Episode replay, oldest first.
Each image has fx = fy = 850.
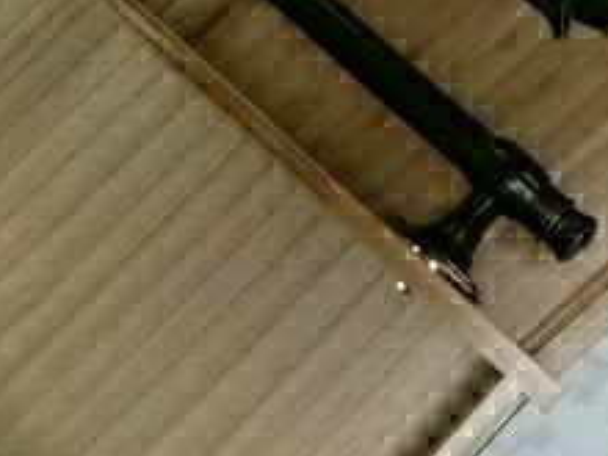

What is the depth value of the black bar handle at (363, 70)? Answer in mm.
371mm
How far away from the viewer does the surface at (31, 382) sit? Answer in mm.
461mm
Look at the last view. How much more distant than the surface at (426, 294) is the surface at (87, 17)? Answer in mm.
147mm
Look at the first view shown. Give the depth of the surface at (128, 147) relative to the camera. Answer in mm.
458mm
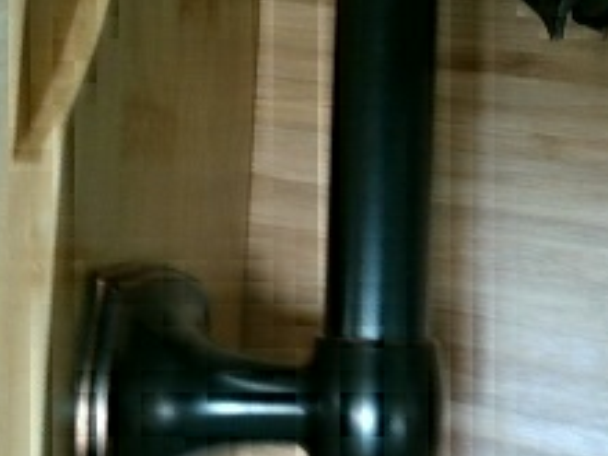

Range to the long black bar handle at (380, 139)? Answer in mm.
171mm
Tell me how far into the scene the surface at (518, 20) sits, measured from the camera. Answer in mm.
223mm
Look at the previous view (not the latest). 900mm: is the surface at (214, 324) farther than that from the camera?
no
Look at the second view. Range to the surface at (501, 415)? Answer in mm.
218mm
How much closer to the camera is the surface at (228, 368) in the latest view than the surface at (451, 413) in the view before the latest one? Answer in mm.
228mm
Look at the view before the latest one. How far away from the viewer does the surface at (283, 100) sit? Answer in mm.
443mm
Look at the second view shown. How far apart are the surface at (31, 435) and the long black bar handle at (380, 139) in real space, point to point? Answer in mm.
83mm
